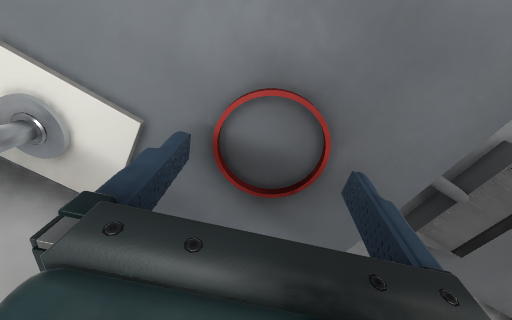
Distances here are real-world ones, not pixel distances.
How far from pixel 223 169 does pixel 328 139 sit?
0.310 feet

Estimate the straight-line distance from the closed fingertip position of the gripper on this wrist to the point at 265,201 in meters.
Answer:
0.082

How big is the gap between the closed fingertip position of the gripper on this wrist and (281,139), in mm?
46

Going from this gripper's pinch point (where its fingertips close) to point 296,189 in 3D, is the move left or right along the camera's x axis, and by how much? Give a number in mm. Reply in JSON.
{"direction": "right", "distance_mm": 28}

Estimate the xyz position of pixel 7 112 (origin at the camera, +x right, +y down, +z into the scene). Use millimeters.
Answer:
(-207, -40, 183)

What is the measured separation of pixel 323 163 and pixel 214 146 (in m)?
0.095

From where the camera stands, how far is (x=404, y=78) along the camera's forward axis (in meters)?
0.162

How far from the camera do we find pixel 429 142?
183mm

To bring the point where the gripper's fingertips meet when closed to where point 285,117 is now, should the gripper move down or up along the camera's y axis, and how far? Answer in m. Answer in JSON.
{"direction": "up", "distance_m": 0.038}

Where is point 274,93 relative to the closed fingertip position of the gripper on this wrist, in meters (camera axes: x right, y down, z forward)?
(0.005, -0.053, 0.013)

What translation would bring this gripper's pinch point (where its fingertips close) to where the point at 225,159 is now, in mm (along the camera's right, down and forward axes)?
(-38, -4, 52)

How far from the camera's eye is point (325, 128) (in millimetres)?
175

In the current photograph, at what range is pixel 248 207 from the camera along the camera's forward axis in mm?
229

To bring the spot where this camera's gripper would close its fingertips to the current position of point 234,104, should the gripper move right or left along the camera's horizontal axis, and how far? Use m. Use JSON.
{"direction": "left", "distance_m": 0.026}

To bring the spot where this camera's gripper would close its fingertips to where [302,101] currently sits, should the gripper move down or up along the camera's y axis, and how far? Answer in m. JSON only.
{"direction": "up", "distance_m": 0.048}

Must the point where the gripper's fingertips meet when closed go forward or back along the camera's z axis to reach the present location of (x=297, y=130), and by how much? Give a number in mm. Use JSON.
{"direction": "forward", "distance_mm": 34}

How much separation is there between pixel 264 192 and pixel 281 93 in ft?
0.308

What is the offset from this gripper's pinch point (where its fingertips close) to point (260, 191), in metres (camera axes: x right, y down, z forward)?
(-0.005, 0.027, 0.059)

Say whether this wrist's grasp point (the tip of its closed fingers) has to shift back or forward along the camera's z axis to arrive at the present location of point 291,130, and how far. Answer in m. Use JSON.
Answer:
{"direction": "forward", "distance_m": 0.035}

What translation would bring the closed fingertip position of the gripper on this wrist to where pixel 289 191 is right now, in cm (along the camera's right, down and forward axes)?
(2.2, 2.6, 5.3)
